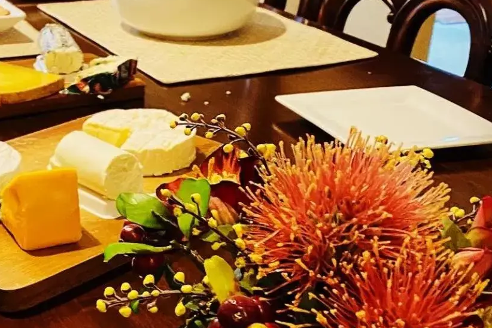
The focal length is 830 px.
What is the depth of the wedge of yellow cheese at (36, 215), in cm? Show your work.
Opposite edges: (41, 170), (41, 250)
Physical size ~ 7.6 cm
Size in pixels = 250 - 170 = 80 px
Depth = focal length * physical size / size in pixels = 830 * 7.6 / 80 = 78.8 cm
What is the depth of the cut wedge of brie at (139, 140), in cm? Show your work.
Opposite edges: (110, 109), (189, 167)
Physical size ~ 11.4 cm
Size in pixels = sqrt((189 - 110)**2 + (167 - 109)**2) = 98 px
Depth = focal length * physical size / size in pixels = 830 * 11.4 / 98 = 96.6 cm
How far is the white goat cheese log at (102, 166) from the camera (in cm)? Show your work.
Opposite edges: (55, 147), (143, 188)
Physical size ~ 10.1 cm
Size in pixels = sqrt((143 - 55)**2 + (188 - 147)**2) = 97 px
Depth = focal length * physical size / size in pixels = 830 * 10.1 / 97 = 86.4 cm
